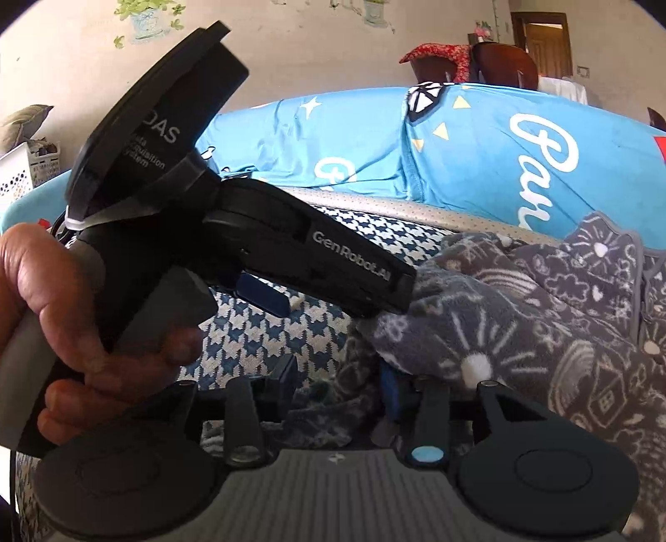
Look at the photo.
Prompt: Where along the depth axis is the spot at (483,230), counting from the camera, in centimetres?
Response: About 29.9 cm.

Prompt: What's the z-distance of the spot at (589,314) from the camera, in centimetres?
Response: Around 16.6 cm.

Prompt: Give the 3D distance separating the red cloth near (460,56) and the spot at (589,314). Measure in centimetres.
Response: It's about 144.9 cm.

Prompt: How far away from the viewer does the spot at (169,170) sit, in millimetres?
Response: It's about 86 mm away.

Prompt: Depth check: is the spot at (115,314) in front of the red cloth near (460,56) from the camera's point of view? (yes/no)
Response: yes

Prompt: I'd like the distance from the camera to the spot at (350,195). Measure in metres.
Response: About 0.417 m from the camera.

